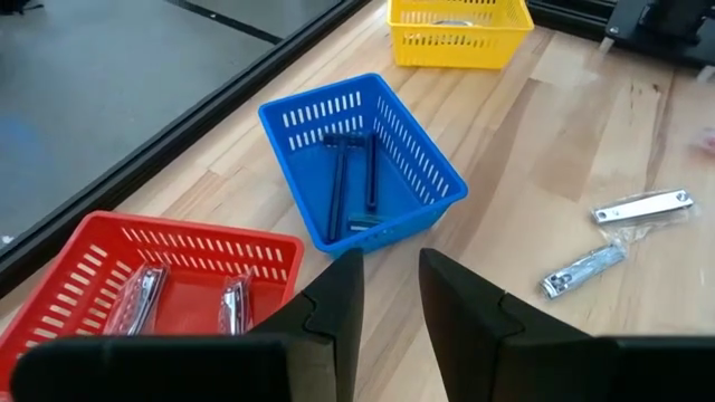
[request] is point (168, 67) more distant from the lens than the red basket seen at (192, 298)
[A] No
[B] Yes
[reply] [B]
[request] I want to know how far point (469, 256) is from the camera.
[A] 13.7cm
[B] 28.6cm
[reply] [B]
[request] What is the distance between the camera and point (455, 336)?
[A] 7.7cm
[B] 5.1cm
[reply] [A]
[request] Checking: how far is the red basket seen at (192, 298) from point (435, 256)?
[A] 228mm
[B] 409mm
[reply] [A]
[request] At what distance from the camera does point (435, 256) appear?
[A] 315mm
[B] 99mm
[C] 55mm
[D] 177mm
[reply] [B]
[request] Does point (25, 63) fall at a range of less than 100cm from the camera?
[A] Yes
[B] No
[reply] [B]
